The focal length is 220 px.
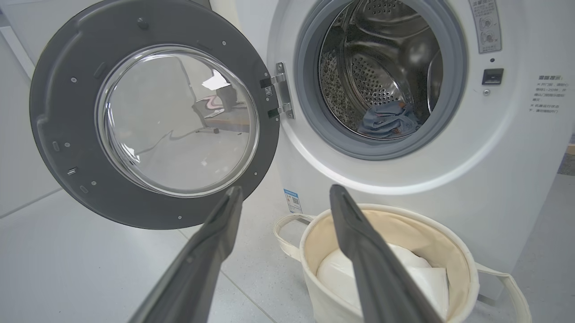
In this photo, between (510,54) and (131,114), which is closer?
(510,54)

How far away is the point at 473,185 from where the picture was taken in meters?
0.370

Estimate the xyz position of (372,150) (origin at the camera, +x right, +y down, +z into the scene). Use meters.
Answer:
(0.194, -0.025, 0.499)

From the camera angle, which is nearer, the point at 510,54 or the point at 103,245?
the point at 510,54

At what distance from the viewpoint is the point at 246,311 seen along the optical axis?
0.572m

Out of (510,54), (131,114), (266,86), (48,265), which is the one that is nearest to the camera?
(510,54)

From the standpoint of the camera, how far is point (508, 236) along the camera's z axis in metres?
0.367

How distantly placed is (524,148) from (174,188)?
60.4 centimetres

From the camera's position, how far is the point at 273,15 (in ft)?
1.514

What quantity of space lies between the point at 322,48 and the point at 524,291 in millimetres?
725

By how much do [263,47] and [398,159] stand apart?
1.301 feet

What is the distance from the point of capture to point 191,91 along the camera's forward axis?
434 mm

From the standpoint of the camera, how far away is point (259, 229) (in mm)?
852

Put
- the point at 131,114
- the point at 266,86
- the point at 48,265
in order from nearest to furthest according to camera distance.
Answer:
the point at 131,114 < the point at 266,86 < the point at 48,265

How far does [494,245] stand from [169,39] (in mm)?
700

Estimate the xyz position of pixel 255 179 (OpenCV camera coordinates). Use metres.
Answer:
(-0.080, 0.047, 0.577)

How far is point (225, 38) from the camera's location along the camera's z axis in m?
0.442

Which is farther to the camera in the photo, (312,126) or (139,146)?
(312,126)

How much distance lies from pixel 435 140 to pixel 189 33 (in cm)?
49.3

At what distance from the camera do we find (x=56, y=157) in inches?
13.49

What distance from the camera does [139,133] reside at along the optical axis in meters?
0.403

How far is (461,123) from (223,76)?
44.2 centimetres

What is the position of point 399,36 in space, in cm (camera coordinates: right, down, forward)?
(33.7, -37.2, 64.5)
